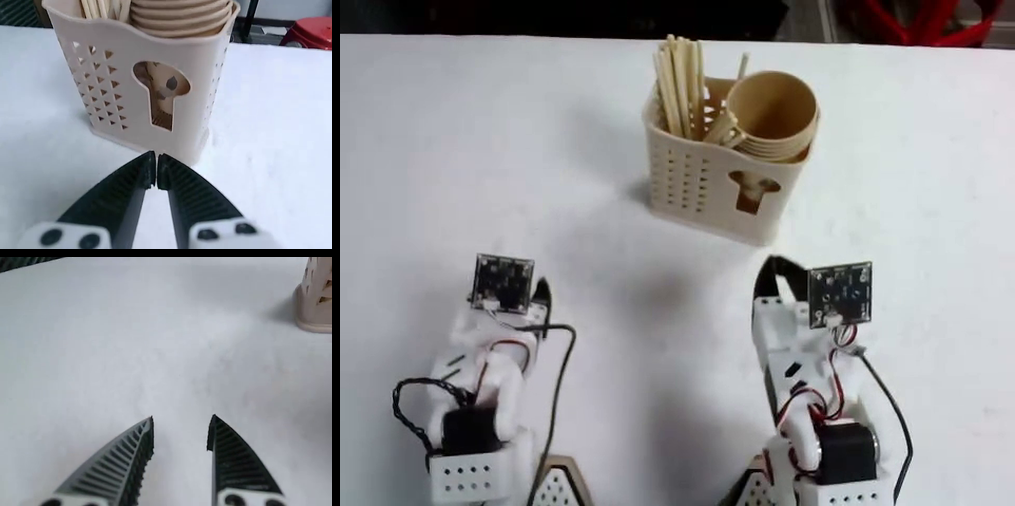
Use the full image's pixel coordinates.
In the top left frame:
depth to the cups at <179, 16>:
14.3 cm
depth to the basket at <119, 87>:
21.3 cm
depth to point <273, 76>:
37.1 cm
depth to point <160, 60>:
16.9 cm
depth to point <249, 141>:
28.8 cm
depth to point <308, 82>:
36.1 cm
